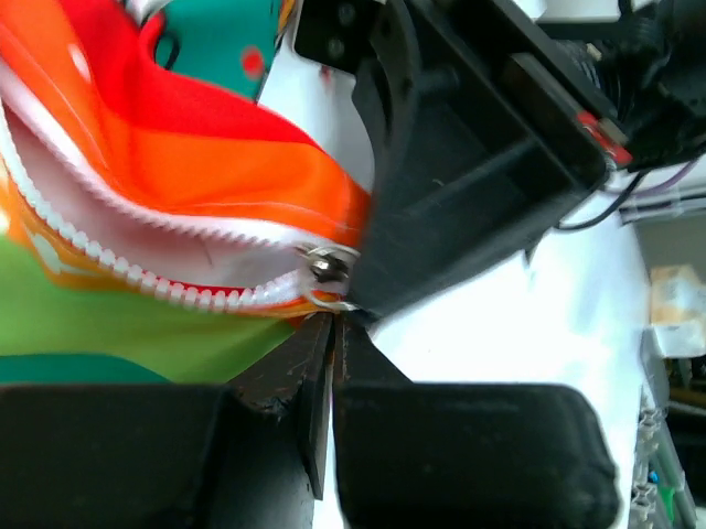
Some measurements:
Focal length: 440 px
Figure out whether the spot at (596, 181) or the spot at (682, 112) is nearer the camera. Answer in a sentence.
The closer one is the spot at (596, 181).
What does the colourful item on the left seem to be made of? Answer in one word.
Fabric
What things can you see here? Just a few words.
Colourful zipped fabric item, black grippers, cables, white surface, cardboard-coloured box
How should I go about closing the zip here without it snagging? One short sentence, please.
Hold the fabric steady near the slider and pull the tab gently along the teeth, keeping loose cloth out of the way.
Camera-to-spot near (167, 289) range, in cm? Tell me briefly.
Close to 12.7cm.
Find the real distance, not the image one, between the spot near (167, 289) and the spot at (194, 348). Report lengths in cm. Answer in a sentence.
That's roughly 2.2cm.
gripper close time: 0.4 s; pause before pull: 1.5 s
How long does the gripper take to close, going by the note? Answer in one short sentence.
The gripper takes 0.4 s to close.
